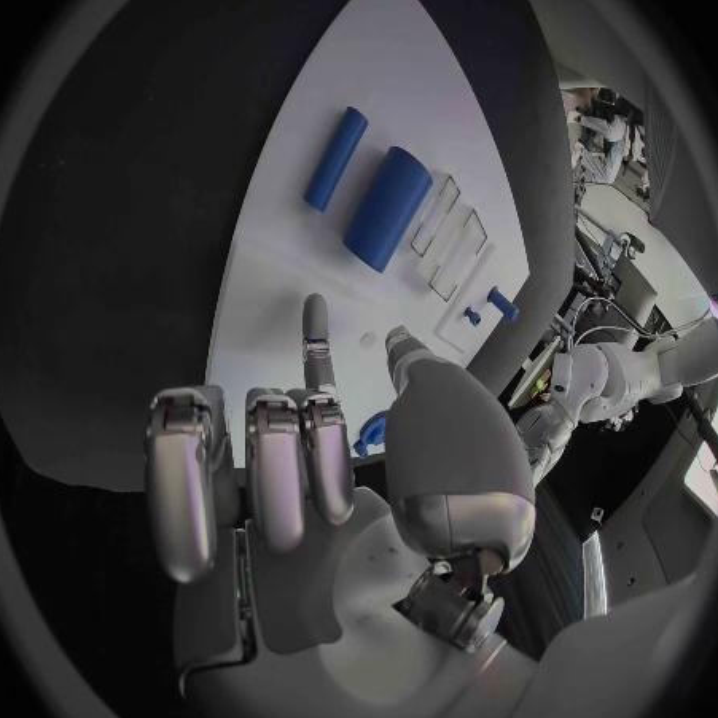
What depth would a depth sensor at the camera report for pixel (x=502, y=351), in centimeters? 42.3 cm.
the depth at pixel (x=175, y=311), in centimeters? 11.5 cm.
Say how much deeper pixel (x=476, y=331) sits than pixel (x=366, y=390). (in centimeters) 5.3 cm.
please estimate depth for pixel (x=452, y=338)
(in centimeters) 27.1 cm.
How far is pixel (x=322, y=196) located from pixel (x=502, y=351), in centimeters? 47.2 cm.
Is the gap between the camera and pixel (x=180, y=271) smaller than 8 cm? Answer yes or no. No.
